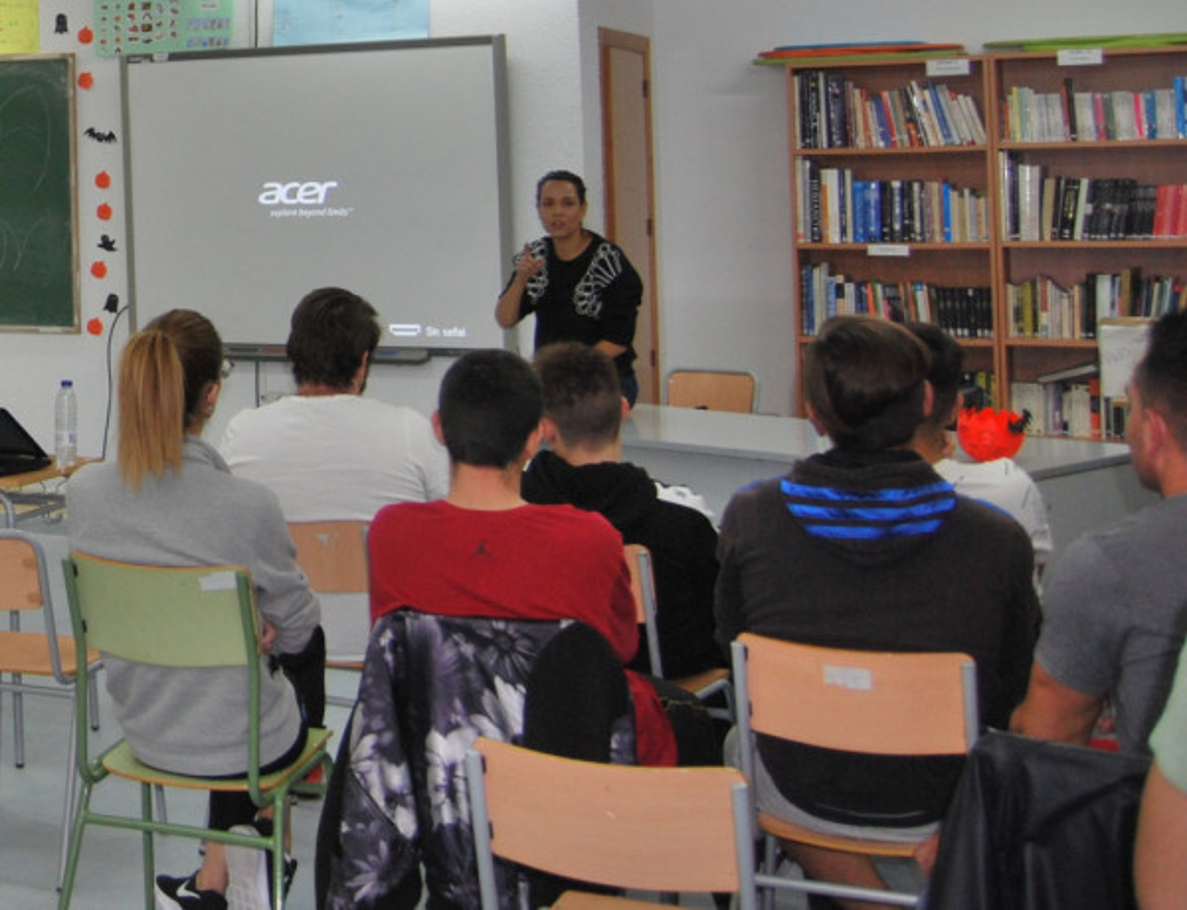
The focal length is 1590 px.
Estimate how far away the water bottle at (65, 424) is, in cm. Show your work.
Endpoints: (66, 379), (65, 468)
True size ≈ 30.2 cm
Size in the image = √((66 - 65)² + (468 - 379)²) = 89 px
Depth = focal length · true size / size in the image = 1590 · 30.2 / 89 = 539.5 cm
